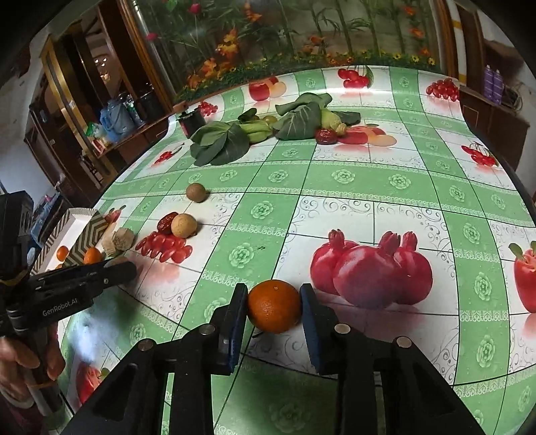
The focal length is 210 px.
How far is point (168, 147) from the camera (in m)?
0.43
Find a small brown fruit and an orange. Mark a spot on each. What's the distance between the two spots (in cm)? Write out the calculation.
Small brown fruit: pixel (185, 224), depth ≈ 17.7 cm
Orange: pixel (274, 304), depth ≈ 10.1 cm
Difference in the image plane ≈ 9.2 cm
Depth difference = 17.7 - 10.1 = 7.6 cm
Total distance = sqrt(difference in the image plane^2 + depth difference^2) = sqrt(9.2^2 + 7.6^2) = 11.9 cm
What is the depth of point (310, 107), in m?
0.22
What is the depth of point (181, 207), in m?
0.23
